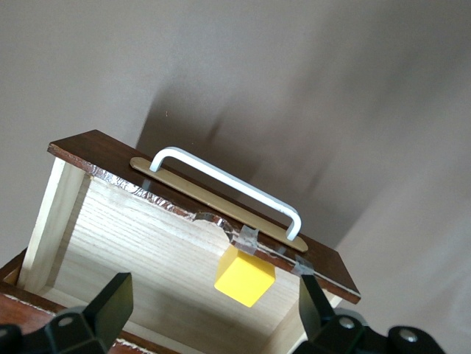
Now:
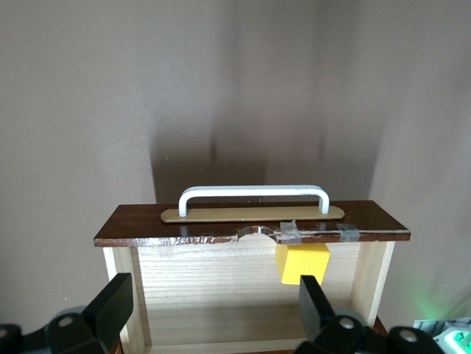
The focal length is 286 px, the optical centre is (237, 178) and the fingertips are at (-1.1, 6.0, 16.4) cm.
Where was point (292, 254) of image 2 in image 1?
[238, 263]
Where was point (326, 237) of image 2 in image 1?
[280, 261]
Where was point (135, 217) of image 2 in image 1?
[105, 147]
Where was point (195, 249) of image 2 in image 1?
[147, 212]
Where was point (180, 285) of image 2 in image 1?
[114, 240]
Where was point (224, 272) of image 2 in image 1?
[163, 249]
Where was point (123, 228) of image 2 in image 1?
[86, 150]
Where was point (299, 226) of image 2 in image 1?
[260, 238]
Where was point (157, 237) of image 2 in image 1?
[115, 174]
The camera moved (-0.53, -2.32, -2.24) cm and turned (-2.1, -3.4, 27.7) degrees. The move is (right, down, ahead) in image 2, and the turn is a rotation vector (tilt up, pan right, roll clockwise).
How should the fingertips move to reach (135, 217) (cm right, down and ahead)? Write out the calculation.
In image 1: (105, 147)
Lens distortion: small
With the camera's turn undone = (105, 147) rotated by (2.1, 3.4, -27.7) degrees = (123, 197)
Disparity in y = 197 - 217 = -20 px
Pixels from centre = 197 - 178 = 19 px
Depth = (focal length · move down - pixels from centre · move ahead) / disparity = (286 · (-2.32) - 19 · (-2.24)) / (-20) = (-663.52 - (-42.56)) / (-20) = -620.96 / (-20) = 31.0 cm
Right of the camera = (x - centre x) · depth / focal length = (135 - 237) · 31.0 / 286 = -11.1 cm
Down from the camera = (y - centre y) · depth / focal length = (217 - 178) · 31.0 / 286 = 4.2 cm
Offset = (right, down, depth) - fingertips = (-11.1, 4.2, 31.0) - (-1.1, 6.0, 16.4) = (-10.0, -1.8, 14.6) cm
Between the fingers? no
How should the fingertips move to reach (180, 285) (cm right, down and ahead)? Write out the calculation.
In image 1: (114, 240)
Lens distortion: small
With the camera's turn undone = (114, 240) rotated by (2.1, 3.4, -27.7) degrees = (173, 273)
Disparity in y = 273 - 285 = -12 px
Pixels from centre = 273 - 178 = 95 px
Depth = (focal length · move down - pixels from centre · move ahead) / disparity = (286 · (-2.32) - 95 · (-2.24)) / (-12) = (-663.52 - (-212.8)) / (-12) = -450.72 / (-12) = 37.6 cm
Right of the camera = (x - centre x) · depth / focal length = (180 - 237) · 37.6 / 286 = -7.5 cm
Down from the camera = (y - centre y) · depth / focal length = (285 - 178) · 37.6 / 286 = 14.1 cm
Offset = (right, down, depth) - fingertips = (-7.5, 14.1, 37.6) - (-1.1, 6.0, 16.4) = (-6.4, 8.1, 21.2) cm
Between the fingers? no
